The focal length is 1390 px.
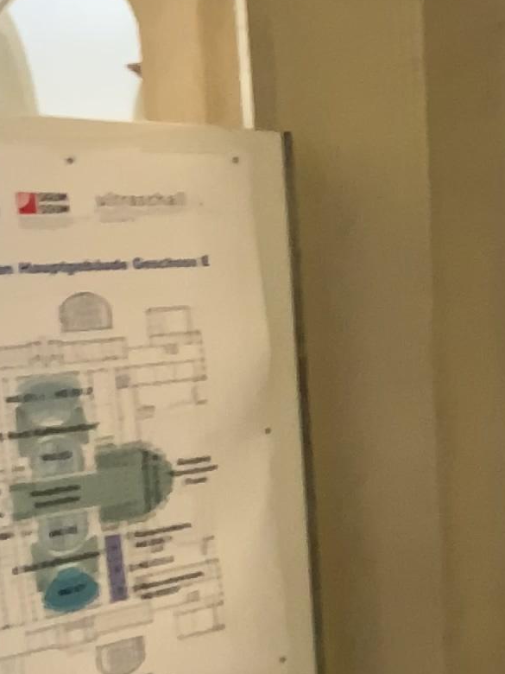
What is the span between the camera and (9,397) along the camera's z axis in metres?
2.89

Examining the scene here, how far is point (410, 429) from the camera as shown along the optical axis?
326cm

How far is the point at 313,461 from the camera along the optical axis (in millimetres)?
3570

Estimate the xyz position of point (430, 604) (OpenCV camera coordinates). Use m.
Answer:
(0.42, 0.64, 3.27)

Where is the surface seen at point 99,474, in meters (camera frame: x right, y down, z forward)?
(-0.33, 0.30, 3.02)

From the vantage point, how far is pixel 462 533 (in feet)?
10.6

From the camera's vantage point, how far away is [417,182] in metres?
3.19

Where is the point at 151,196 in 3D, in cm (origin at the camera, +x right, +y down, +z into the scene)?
(-21, -30, 311)

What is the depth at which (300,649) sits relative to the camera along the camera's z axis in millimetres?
3447

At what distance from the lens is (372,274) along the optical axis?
132 inches

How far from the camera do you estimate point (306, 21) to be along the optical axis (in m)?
3.48

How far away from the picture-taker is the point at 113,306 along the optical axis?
3039 millimetres
